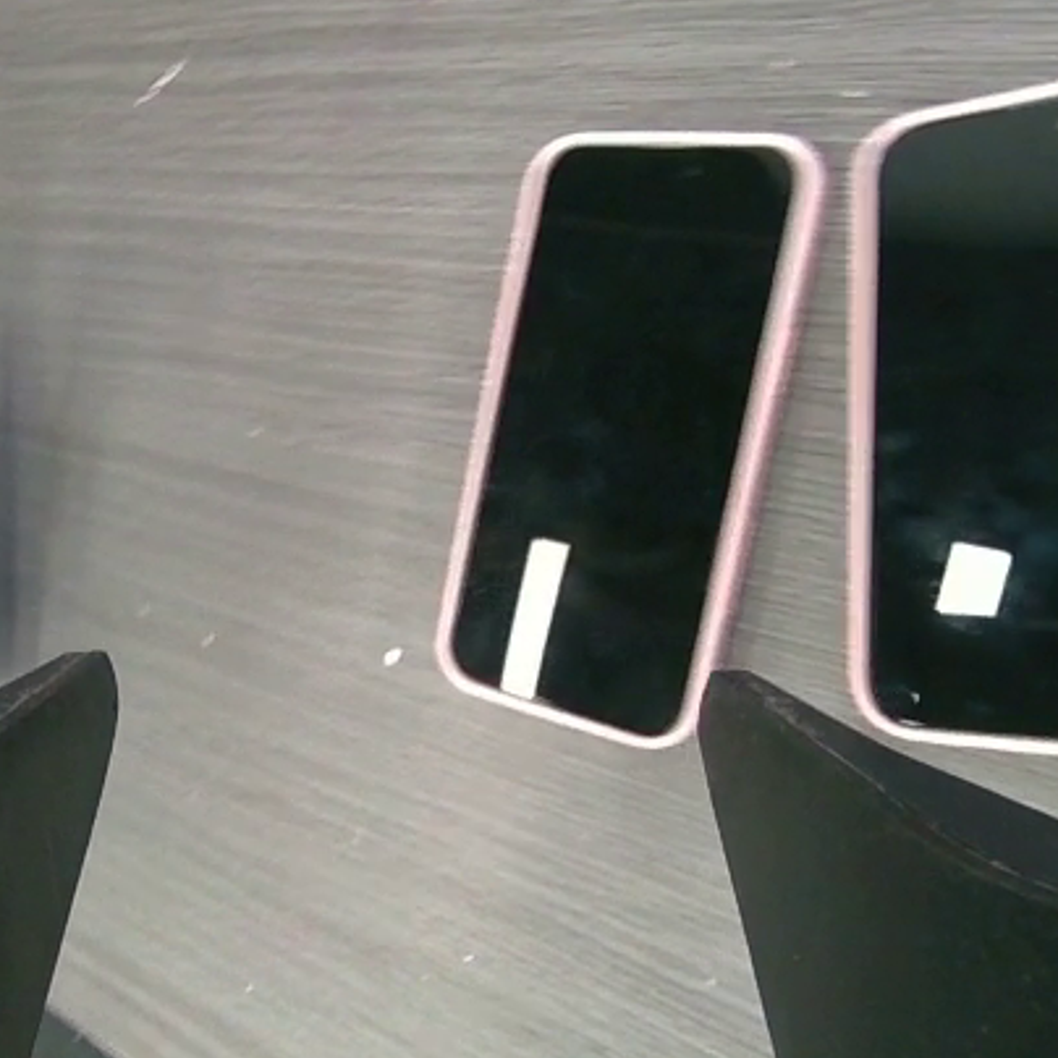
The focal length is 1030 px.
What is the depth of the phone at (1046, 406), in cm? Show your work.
Real size ≈ 15.1 cm
Opposite edges: (1041, 753), (1052, 86)
Apparent size = √((1052 - 1041)² + (753 - 86)²) = 667 px
Distance from the camera = focal length × real size / apparent size = 1030 × 15.1 / 667 = 23.3 cm
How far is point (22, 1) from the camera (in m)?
0.435
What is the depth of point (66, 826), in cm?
13.3
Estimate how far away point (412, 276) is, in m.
0.331
